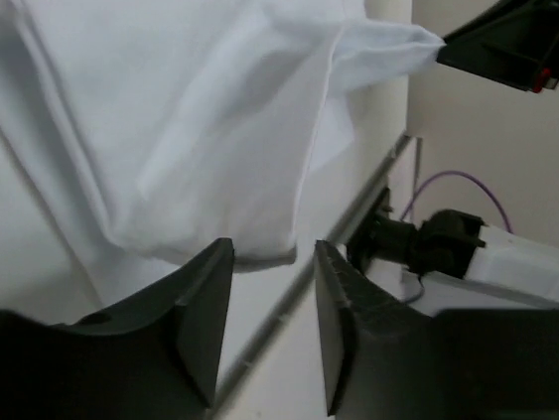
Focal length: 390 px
Relative to the camera, the surface at <537, 246> sits at a depth of 48.5 cm.
Relative to the camera, the surface at <142, 380> sits at a depth of 6.1 cm.
Relative to the camera, the surface at <136, 37> sits at a depth of 16.9 cm.
Relative to the camera, the surface at <180, 155> sits at a depth of 18.5 cm.
Relative to the camera, the surface at <481, 171> sits at a depth of 75.2 cm.
Relative to the camera, the surface at <108, 300> sits at a depth of 18.9 cm.
The surface at <179, 49> lies at roughly 19.1 cm from the camera.
The vector from the surface at <537, 246> to the surface at <108, 300> has a length of 50.6 cm.
